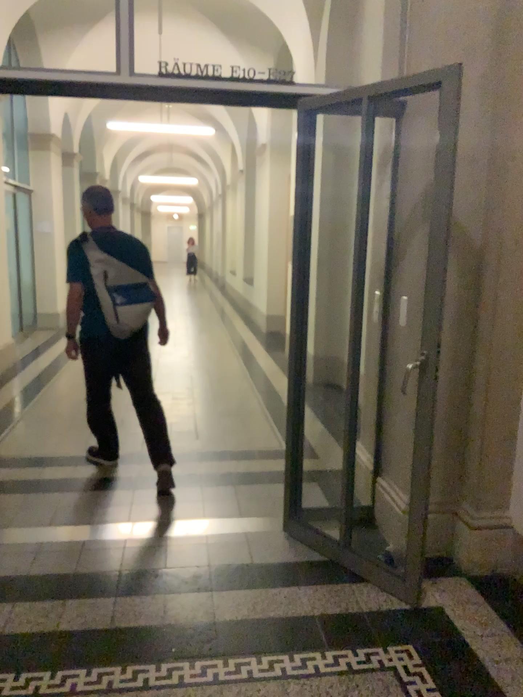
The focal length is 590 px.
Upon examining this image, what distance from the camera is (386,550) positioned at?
2707mm

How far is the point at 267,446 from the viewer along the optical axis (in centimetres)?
427

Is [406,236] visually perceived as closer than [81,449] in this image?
Yes

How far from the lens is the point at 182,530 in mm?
2994

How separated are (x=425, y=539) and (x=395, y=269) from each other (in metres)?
1.31

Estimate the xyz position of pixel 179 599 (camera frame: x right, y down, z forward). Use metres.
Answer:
(-0.33, 1.07, 2.42)

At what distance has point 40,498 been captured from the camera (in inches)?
132

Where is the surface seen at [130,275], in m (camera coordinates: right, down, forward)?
(-0.76, -0.39, 3.45)

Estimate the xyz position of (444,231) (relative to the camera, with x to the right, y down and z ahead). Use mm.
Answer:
(695, -414, 2219)

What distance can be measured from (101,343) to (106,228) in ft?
2.22

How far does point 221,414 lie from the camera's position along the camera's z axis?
488cm

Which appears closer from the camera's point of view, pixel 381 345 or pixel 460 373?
pixel 460 373

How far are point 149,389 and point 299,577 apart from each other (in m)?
1.48

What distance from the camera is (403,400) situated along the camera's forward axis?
290cm

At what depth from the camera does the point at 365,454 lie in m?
2.84

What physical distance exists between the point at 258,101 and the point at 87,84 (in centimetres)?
78

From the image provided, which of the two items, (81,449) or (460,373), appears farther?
(81,449)

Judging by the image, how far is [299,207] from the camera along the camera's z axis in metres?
2.94

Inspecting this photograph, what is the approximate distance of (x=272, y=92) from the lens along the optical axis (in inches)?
108

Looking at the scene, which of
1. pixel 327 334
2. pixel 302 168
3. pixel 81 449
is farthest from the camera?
pixel 327 334

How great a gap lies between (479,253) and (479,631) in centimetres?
157

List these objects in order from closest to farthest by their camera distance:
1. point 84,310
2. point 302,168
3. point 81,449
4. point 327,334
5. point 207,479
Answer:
point 302,168 < point 84,310 < point 207,479 < point 81,449 < point 327,334

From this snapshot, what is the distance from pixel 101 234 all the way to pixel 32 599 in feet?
6.47
